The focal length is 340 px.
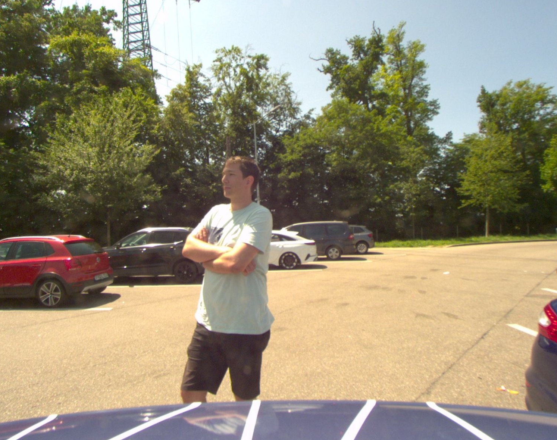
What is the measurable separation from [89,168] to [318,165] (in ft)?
68.9

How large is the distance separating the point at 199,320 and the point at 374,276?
9.64 metres

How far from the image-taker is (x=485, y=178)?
29.6 m

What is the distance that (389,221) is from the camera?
33.0 m

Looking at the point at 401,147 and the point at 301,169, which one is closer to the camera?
the point at 301,169

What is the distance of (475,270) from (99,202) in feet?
55.2

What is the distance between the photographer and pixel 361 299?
7613mm

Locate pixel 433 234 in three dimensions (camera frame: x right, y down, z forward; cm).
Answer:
(1564, 155, 3574)

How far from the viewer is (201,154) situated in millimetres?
28751

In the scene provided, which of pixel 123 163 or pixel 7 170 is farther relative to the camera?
pixel 7 170

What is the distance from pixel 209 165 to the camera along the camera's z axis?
28.6 meters

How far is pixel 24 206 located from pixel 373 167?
2412cm

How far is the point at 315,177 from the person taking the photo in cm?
3243

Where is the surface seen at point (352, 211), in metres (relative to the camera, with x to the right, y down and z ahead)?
(6.52, -0.77, 30.87)

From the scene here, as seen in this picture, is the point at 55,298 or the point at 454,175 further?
the point at 454,175

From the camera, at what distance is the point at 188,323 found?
189 centimetres

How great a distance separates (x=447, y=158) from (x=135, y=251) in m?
37.2

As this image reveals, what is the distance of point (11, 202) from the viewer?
18.9m

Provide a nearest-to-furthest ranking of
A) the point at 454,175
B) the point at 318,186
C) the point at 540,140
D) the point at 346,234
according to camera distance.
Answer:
1. the point at 346,234
2. the point at 318,186
3. the point at 454,175
4. the point at 540,140

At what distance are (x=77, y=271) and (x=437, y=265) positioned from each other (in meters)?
12.0

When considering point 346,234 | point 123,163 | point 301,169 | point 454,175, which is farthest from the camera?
point 454,175

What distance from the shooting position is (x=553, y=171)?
27.8 meters

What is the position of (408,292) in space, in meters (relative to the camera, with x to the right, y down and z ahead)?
(3.07, 1.73, 8.27)
